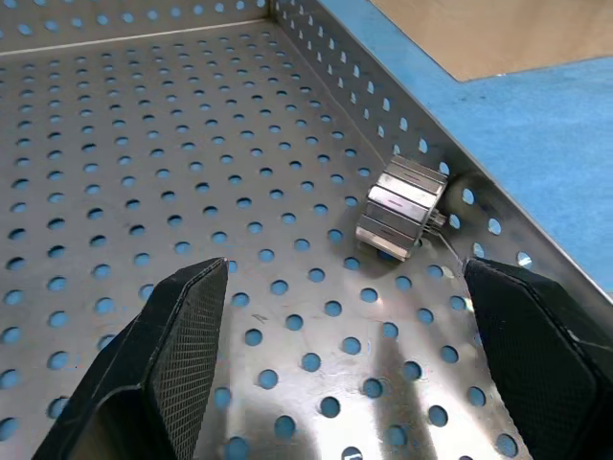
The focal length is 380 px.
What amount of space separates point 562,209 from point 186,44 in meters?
0.235

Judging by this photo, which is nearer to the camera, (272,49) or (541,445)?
(541,445)

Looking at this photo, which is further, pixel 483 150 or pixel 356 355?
pixel 483 150

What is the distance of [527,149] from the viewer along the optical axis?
18.8 cm

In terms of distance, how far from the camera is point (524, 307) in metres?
0.074

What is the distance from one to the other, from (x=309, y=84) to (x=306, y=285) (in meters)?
0.133

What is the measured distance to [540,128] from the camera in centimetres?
19.9

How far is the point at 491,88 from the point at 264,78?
0.135 m

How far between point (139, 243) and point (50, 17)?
6.89 inches

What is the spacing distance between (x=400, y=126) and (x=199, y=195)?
0.091 m

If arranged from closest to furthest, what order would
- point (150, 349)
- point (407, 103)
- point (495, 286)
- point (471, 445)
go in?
point (150, 349) → point (495, 286) → point (471, 445) → point (407, 103)

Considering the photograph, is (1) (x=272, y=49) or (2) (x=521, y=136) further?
(1) (x=272, y=49)

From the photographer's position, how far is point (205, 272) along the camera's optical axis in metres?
0.089

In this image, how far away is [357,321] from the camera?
0.427 feet

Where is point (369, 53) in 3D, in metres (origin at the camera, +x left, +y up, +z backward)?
(-0.031, 0.081, -0.169)

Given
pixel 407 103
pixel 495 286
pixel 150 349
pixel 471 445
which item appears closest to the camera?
pixel 150 349

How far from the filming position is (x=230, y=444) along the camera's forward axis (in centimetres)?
10.6

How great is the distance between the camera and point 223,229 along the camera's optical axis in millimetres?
151

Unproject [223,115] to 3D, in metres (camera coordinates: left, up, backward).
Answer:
(0.040, 0.061, -0.198)

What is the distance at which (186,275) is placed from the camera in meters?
0.084

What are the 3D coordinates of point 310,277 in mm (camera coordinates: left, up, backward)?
(-4, -17, -141)

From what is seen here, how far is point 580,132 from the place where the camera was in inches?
7.80

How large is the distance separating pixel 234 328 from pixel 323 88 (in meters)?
0.151
